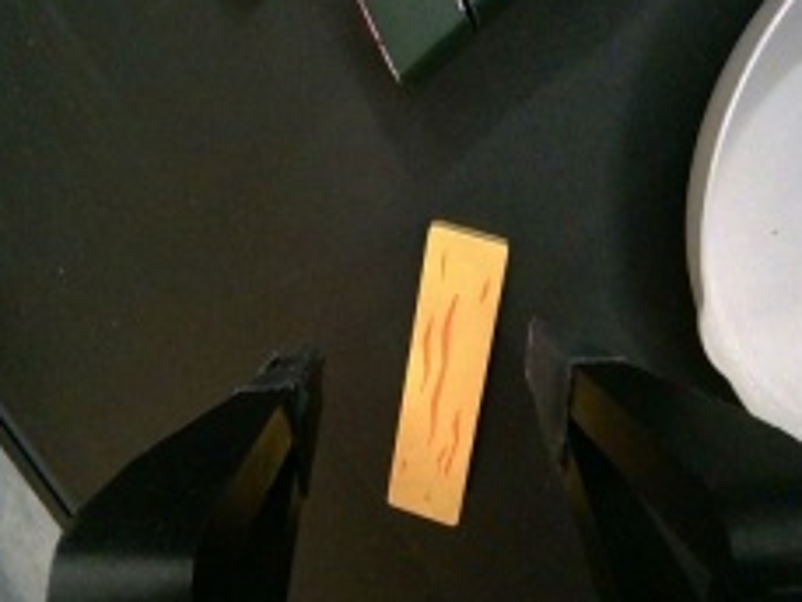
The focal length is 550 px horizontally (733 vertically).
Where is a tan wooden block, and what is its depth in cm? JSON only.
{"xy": [464, 274], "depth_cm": 17.7}
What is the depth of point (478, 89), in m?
0.175
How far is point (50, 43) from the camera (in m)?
0.191
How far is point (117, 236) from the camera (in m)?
0.199
